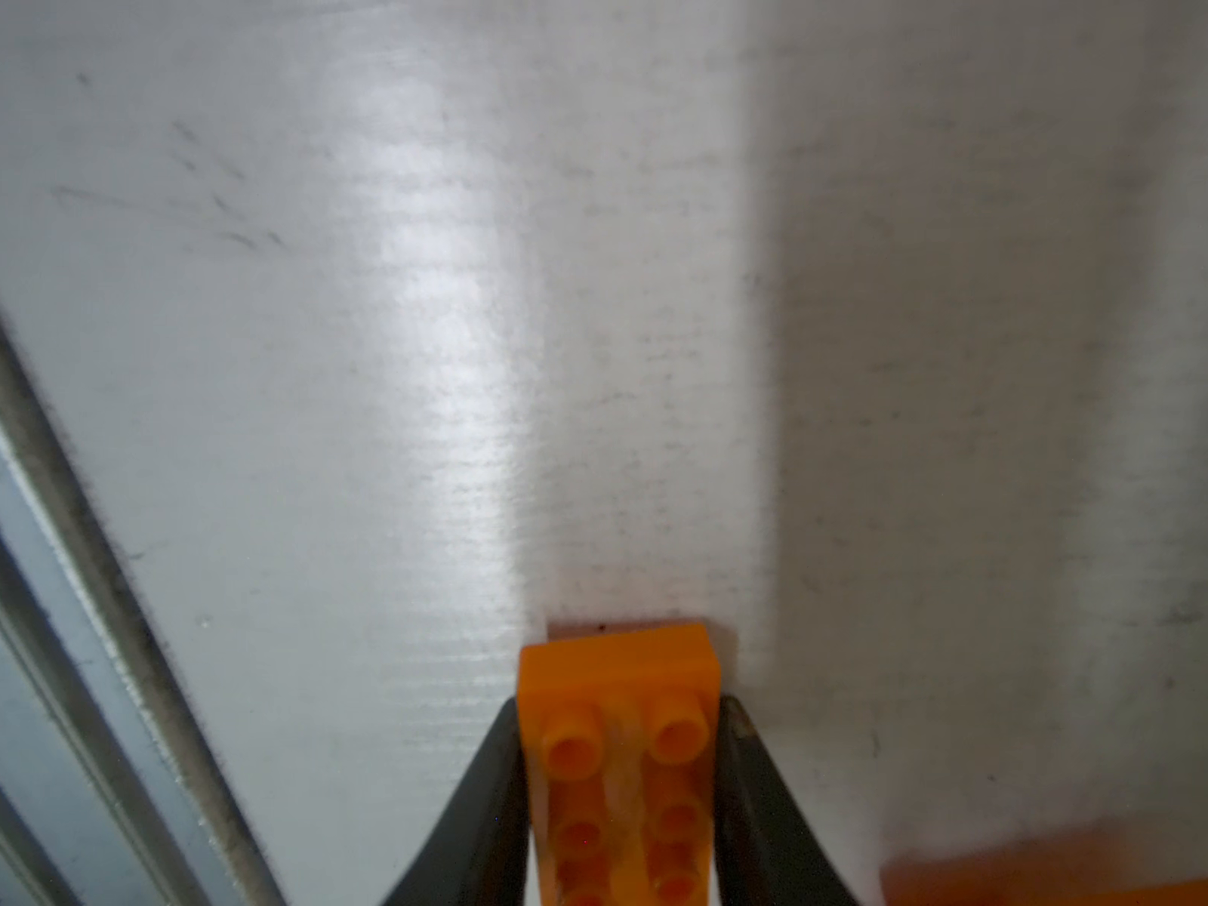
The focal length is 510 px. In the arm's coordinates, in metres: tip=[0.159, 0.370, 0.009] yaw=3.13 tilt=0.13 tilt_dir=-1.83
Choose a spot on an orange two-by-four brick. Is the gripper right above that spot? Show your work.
Orange two-by-four brick: pixel (614, 696)
Spot straight below the gripper: (628, 732)
Offset right in the image ≈ -0.002 m
Offset up in the image ≈ 0.018 m
Image right, in the arm's axes = (cos(yaw), sin(yaw)) = (cos(3.13), sin(3.13)) = (-1.000, 0.012)
Image up, in the arm's axes = (-sin(yaw), cos(yaw)) = (-0.012, -1.000)
Move = offset right × image right + offset up × image up = -0.002 × (-1.000, 0.012) + 0.018 × (-0.012, -1.000) = (0.002, -0.018) m
New position = tip + move = (0.159, 0.370) + (0.002, -0.018) = (0.161, 0.352) m
Distance to move = √(0.002² + (-0.018)²) = 0.018 m
Lined up (within 0.02 m)? 0.018 < 0.02, so yes
